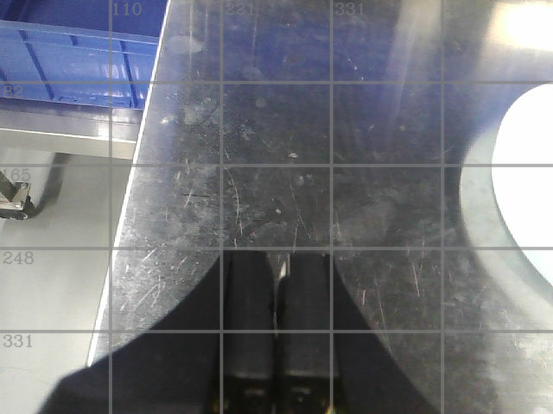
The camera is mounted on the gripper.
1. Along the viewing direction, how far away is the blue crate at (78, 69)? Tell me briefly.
64.8 centimeters or so.
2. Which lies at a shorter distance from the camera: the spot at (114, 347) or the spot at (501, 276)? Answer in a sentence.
The spot at (114, 347) is in front.
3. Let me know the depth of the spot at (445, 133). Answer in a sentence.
Its depth is about 29.7 centimeters.
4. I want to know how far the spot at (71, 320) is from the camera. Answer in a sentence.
I'd say 96.9 centimeters.
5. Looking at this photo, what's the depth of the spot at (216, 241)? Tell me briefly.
Approximately 24.3 centimeters.
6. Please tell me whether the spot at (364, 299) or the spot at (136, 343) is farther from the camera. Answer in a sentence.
The spot at (364, 299) is further.
